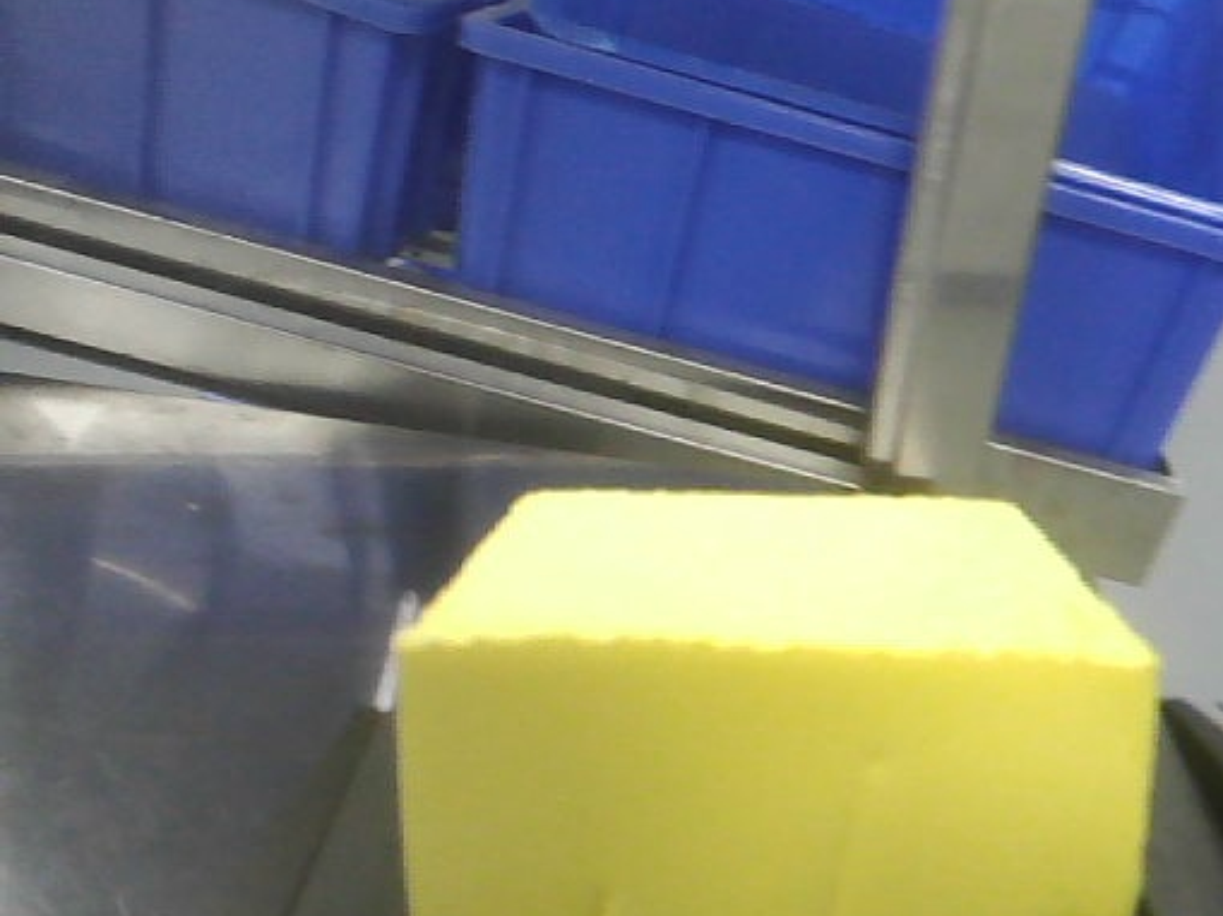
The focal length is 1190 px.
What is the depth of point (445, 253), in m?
0.74
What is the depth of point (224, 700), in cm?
43.5
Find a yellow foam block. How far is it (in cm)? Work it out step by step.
Position in the image: (770, 816)
Edge pixels: (400, 783), (1152, 783)
Size in pixels = 1152 − 400 = 752 px
Real size ≈ 5.1 cm
Depth = focal length × real size ÷ size in pixels = 1190 × 5.1 ÷ 752 = 8.1 cm
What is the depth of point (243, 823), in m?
0.38
